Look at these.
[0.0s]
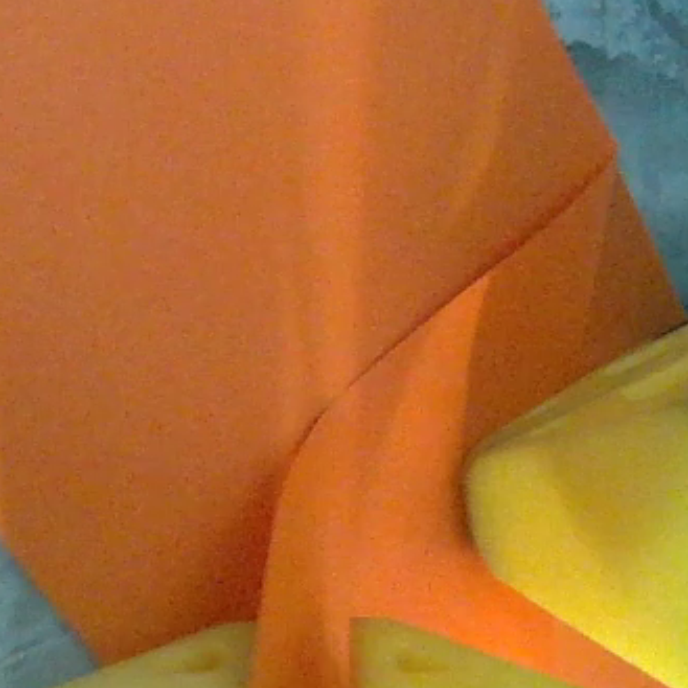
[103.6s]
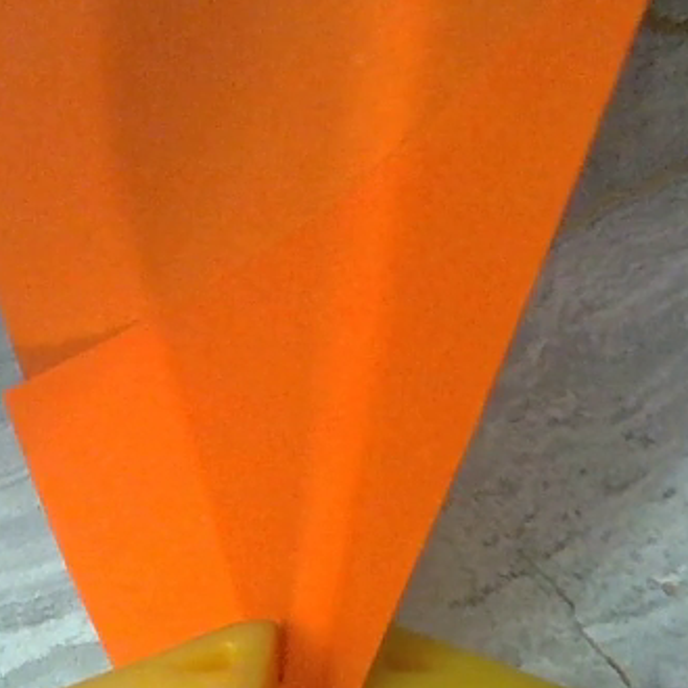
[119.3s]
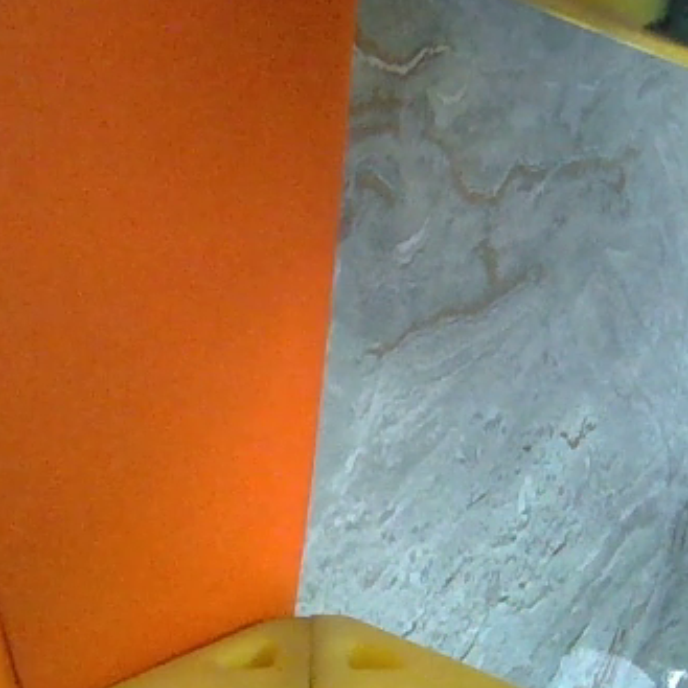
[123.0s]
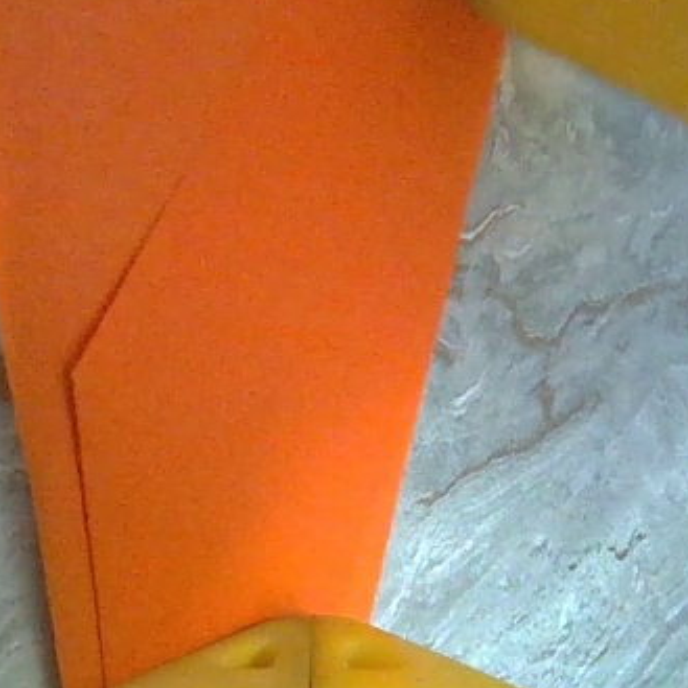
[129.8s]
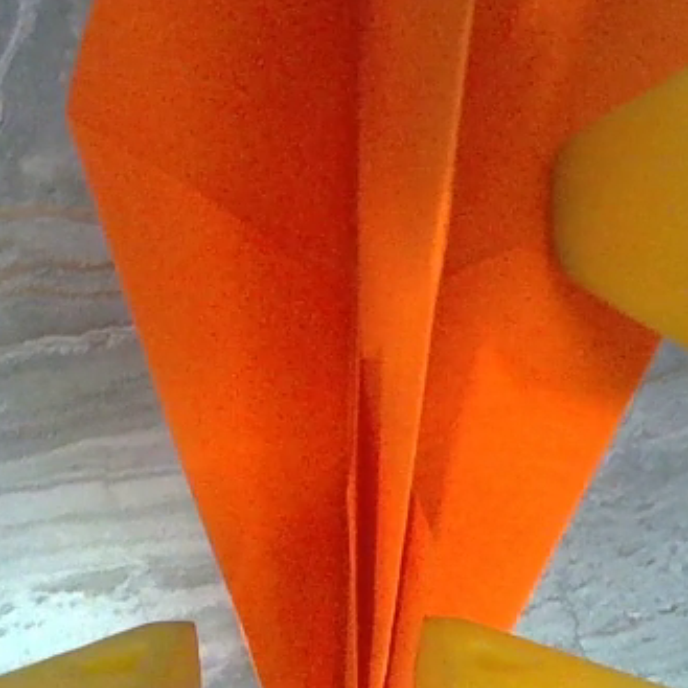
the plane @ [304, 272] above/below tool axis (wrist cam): Up by 36 mm
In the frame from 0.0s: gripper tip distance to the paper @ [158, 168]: 58 mm
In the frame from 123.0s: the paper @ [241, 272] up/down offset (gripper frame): Up by 46 mm
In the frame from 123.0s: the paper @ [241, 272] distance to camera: 77 mm
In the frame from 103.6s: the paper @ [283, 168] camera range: 104 mm
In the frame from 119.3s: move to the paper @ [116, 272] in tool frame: Left by 16 mm / up by 49 mm / back by 5 mm
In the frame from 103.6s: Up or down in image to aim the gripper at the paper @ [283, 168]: Up
